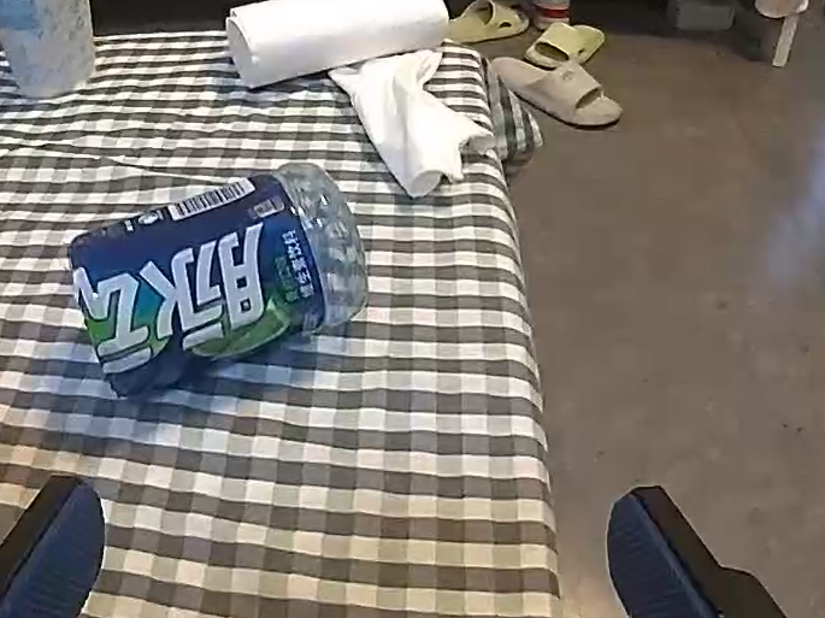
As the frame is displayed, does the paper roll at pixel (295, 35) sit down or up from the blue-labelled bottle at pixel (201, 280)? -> Up
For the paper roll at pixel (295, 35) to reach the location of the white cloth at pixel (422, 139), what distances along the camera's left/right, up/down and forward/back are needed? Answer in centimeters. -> 7.4 centimeters to the right, 8.3 centimeters down, 6.9 centimeters back
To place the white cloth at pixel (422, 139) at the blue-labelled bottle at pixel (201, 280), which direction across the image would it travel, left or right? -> Left
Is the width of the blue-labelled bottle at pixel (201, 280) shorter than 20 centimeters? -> Yes
